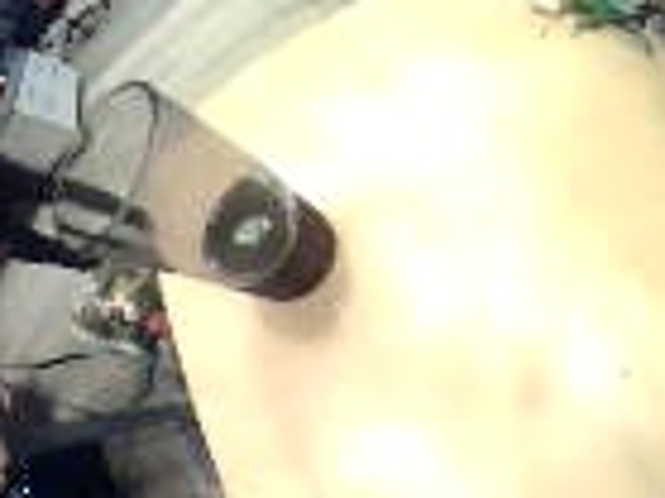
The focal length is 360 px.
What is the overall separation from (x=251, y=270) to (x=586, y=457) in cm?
36.7

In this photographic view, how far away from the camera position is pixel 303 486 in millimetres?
354

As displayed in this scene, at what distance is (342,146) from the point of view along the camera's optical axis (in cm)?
45.0

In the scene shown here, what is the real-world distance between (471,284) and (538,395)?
0.424ft

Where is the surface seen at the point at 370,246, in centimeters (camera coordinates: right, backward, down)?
(4.2, -40.1, -0.4)

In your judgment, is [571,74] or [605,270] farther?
[571,74]

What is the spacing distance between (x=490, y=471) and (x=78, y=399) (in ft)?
6.710

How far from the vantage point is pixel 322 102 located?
18.90 inches

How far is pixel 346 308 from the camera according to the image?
392 mm

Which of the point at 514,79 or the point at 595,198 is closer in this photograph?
the point at 595,198

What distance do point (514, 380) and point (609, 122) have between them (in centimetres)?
30.8

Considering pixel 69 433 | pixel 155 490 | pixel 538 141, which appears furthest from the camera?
pixel 155 490

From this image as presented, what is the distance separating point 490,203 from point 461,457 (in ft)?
0.871

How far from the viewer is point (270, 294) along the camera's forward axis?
37.5 centimetres

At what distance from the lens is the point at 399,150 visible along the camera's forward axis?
419 mm

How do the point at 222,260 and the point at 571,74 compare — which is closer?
the point at 222,260

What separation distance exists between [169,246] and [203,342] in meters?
0.260

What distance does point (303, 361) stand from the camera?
1.296 feet

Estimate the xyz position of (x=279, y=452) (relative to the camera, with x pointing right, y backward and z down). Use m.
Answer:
(-0.067, -0.376, 0.238)

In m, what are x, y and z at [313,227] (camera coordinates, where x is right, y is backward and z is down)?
(-0.019, -0.373, -0.023)

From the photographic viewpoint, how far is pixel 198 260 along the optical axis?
0.875 feet

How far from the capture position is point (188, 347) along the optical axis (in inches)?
18.31

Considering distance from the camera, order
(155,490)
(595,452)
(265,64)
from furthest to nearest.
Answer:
1. (155,490)
2. (265,64)
3. (595,452)
